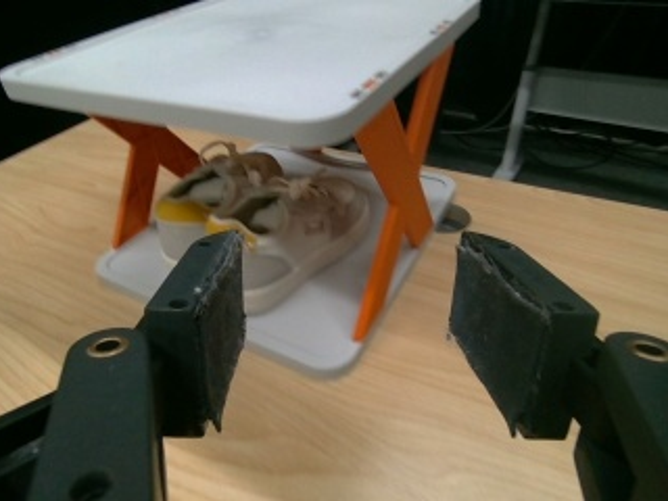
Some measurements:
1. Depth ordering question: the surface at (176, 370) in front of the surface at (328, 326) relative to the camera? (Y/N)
Y
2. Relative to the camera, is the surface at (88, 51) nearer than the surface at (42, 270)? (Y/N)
Y
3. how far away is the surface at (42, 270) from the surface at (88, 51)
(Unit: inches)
Roughly 7.7 inches
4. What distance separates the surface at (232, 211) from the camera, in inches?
Roughly 12.9 inches
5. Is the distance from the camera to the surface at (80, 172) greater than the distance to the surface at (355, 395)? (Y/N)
Y
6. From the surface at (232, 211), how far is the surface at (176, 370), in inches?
Roughly 10.4 inches
